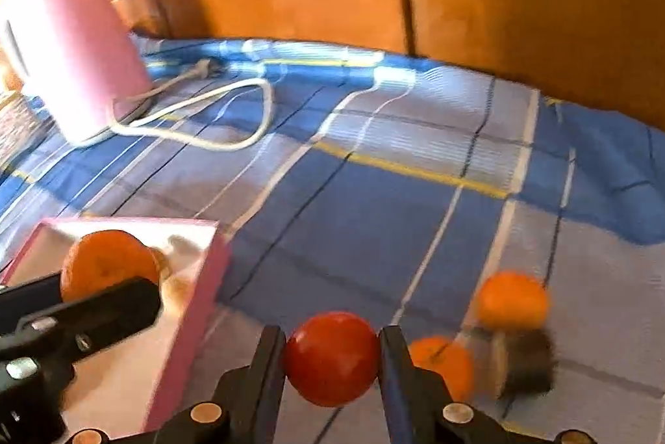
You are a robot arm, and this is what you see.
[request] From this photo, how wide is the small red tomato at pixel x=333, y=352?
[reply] 2.7 cm
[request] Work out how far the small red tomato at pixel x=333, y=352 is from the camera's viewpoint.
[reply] 10.2 cm
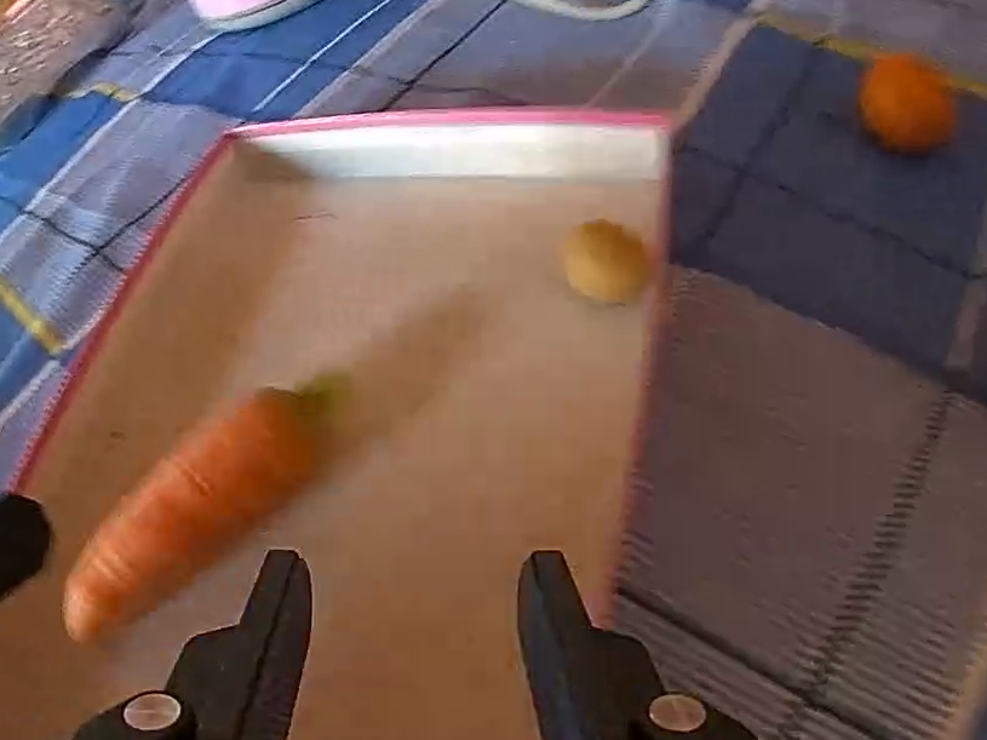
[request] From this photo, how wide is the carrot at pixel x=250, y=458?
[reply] 3.3 cm
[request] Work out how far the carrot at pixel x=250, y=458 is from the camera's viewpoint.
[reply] 21.8 cm
